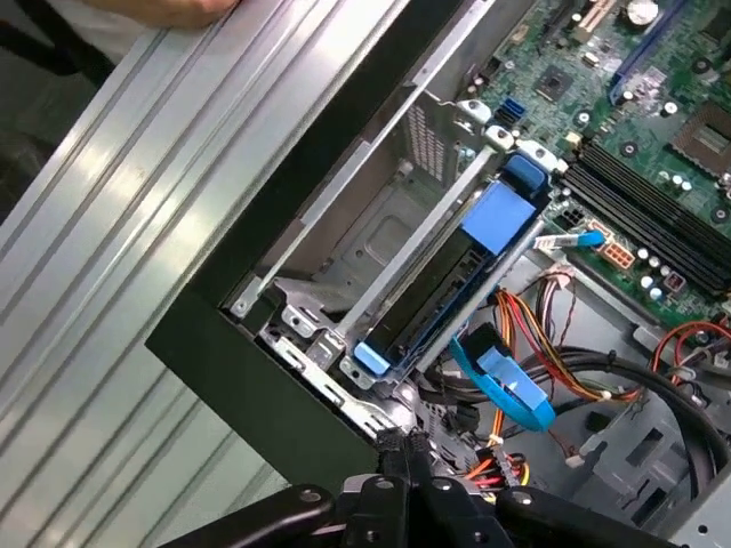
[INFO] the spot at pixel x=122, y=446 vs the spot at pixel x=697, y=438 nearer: The spot at pixel x=697, y=438
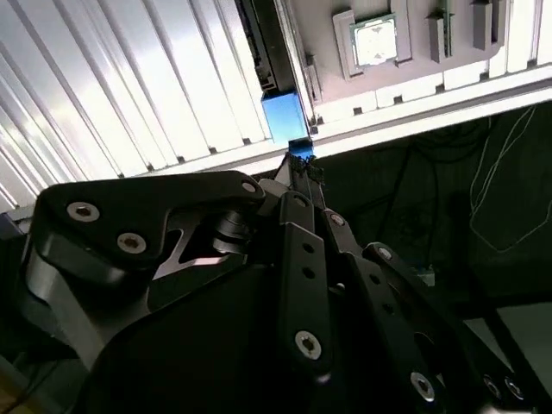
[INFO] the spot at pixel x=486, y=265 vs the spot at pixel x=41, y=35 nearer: The spot at pixel x=41, y=35
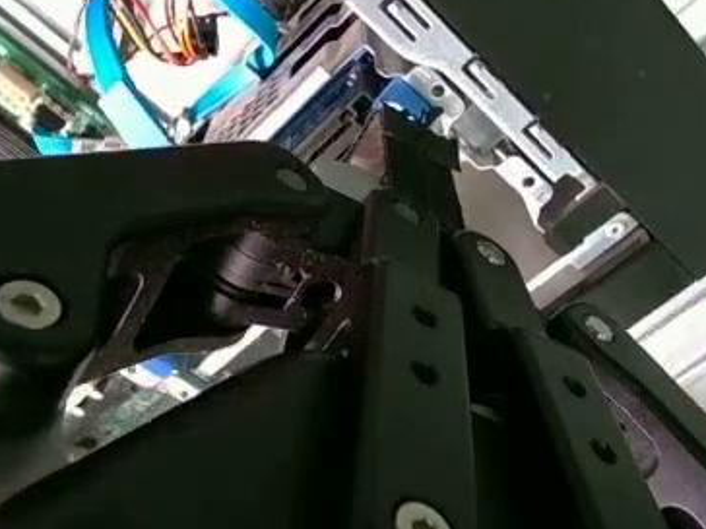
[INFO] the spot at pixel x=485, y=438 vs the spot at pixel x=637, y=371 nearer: The spot at pixel x=485, y=438
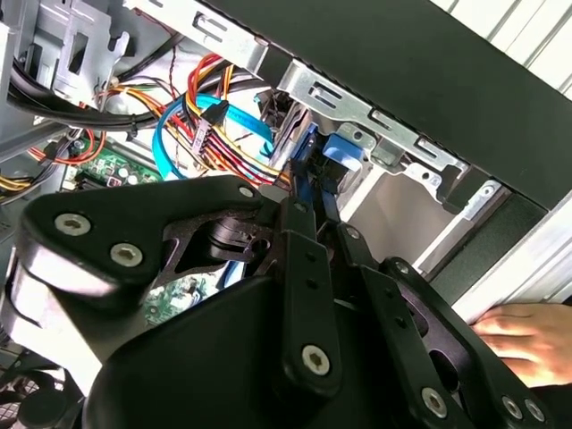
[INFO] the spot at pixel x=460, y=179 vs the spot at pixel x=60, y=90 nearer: The spot at pixel x=460, y=179
